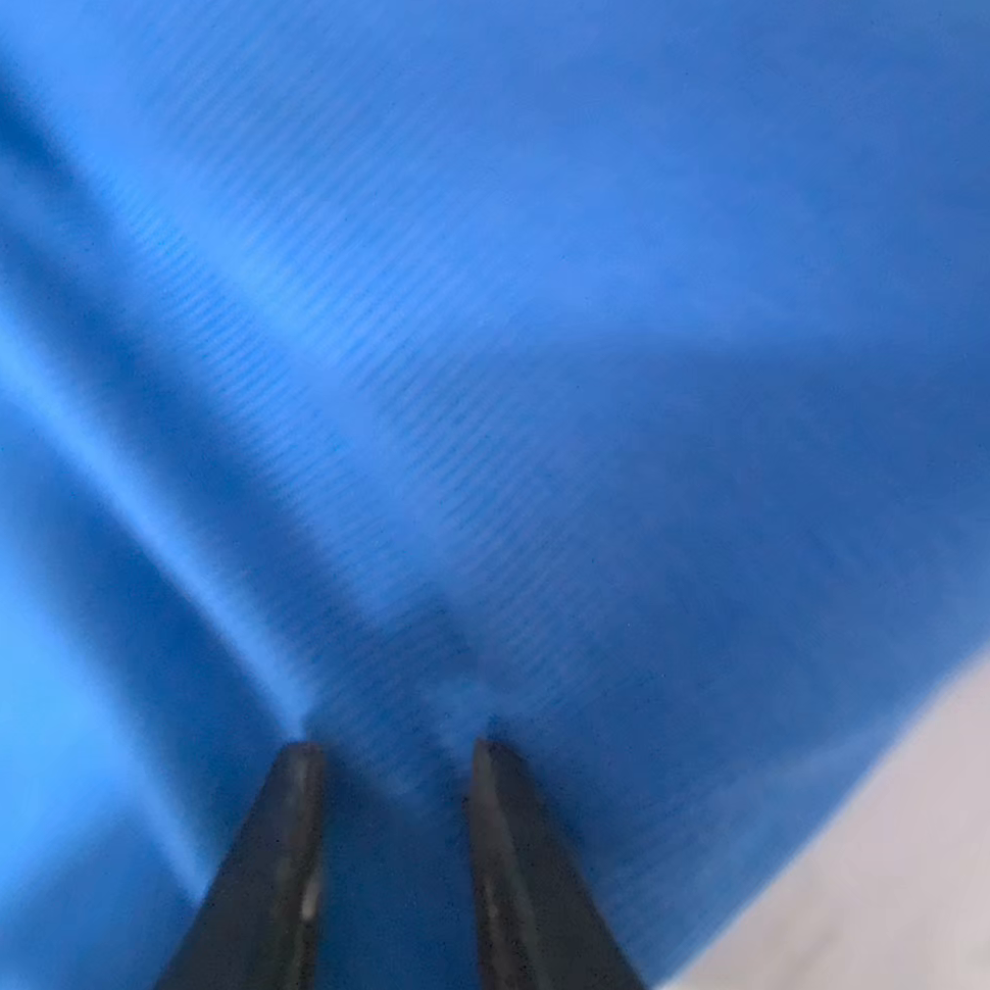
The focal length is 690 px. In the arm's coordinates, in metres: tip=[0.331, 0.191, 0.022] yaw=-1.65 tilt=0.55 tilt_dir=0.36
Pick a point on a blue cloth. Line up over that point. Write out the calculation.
Blue cloth: at (149, 254)
Going straight down, the gripper lands at: (390, 785)
Offset right in the picture: about -0.024 m
Offset up in the picture: about 0.065 m
Picture right, in the arm's axes = (cos(yaw), sin(yaw)) = (cos(-1.65), sin(-1.65)) = (-0.079, -0.997)
Picture up, in the arm's axes = (-sin(yaw), cos(yaw)) = (0.997, -0.079)
Move = offset right * picture right + offset up * picture up = -0.024 * (-0.079, -0.997) + 0.065 * (0.997, -0.079) = (0.067, 0.019) m
Target = tip + move = (0.331, 0.191) + (0.067, 0.019) = (0.398, 0.210) m
Length of the move = sqrt(0.067^2 + 0.019^2) = 0.070 m
Lined up before moving (within 0.02 m)? 0.070 >= 0.02, so no
